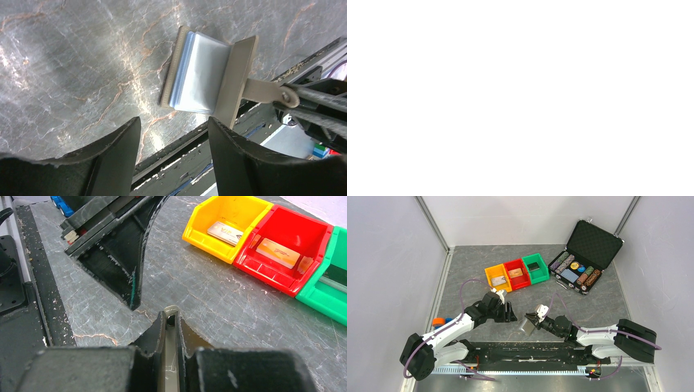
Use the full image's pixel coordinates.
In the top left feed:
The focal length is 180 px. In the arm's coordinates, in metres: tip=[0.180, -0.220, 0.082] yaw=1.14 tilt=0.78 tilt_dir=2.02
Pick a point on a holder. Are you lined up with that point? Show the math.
Holder: at (200, 77)
Where the gripper would land if lowered vertically: (140, 98)
Offset right in the image ~ 0.080 m
Offset up in the image ~ 0.019 m
Image right, in the arm's axes = (cos(yaw), sin(yaw)) = (cos(1.14), sin(1.14)) = (0.418, 0.909)
Image up, in the arm's axes = (-sin(yaw), cos(yaw)) = (-0.909, 0.418)
Move = offset right * image right + offset up * image up = 0.080 * (0.418, 0.909) + 0.019 * (-0.909, 0.418) = (0.016, 0.081) m
Target = tip + move = (0.180, -0.220) + (0.016, 0.081) = (0.196, -0.139) m
Distance to move = sqrt(0.016**2 + 0.081**2) = 0.083 m
Lined up (within 0.02 m)? 0.083 >= 0.02, so no
